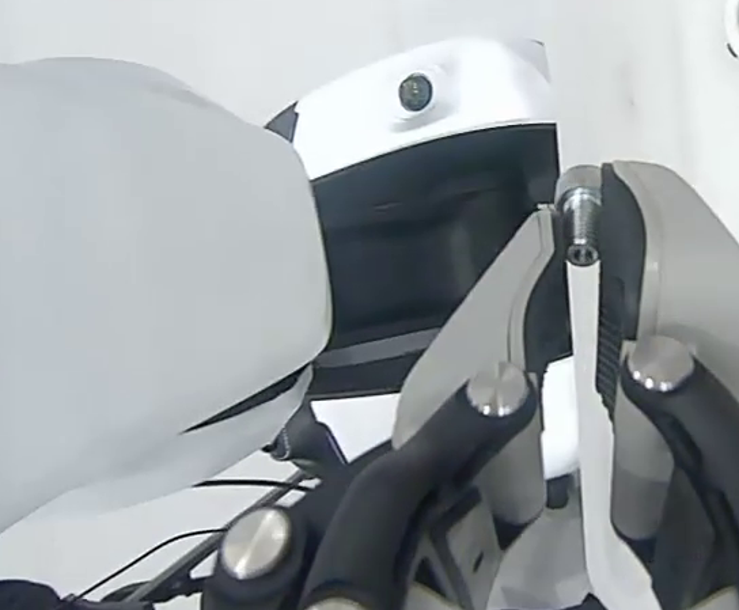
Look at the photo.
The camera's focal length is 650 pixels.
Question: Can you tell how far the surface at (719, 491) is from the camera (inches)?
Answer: 2.7 inches

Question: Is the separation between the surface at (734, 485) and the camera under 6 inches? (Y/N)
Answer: Y

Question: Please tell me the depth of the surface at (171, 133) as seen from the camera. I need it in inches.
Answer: 13.4 inches

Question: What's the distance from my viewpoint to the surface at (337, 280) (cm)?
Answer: 85.1 centimeters

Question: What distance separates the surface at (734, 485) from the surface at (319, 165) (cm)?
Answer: 92.9 centimeters

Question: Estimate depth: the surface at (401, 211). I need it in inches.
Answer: 34.2 inches

